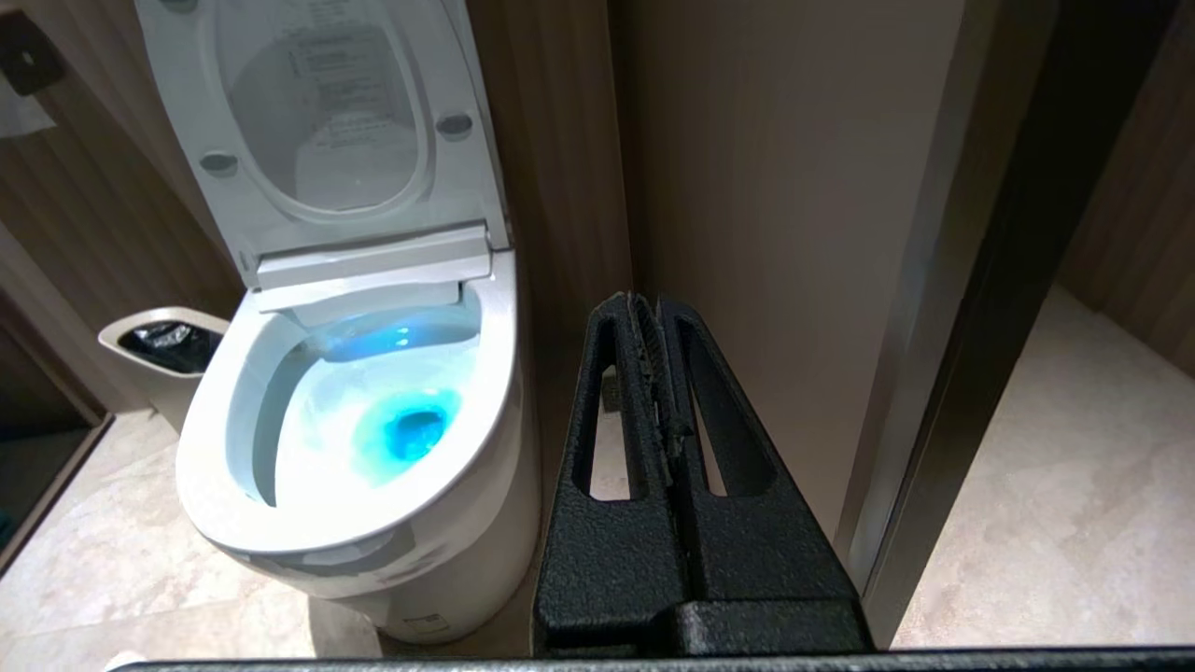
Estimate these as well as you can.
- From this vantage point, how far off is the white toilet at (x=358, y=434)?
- 880 mm.
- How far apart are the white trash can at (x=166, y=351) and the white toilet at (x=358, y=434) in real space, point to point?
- 458 mm.
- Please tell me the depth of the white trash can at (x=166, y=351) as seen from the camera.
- 1053 mm.
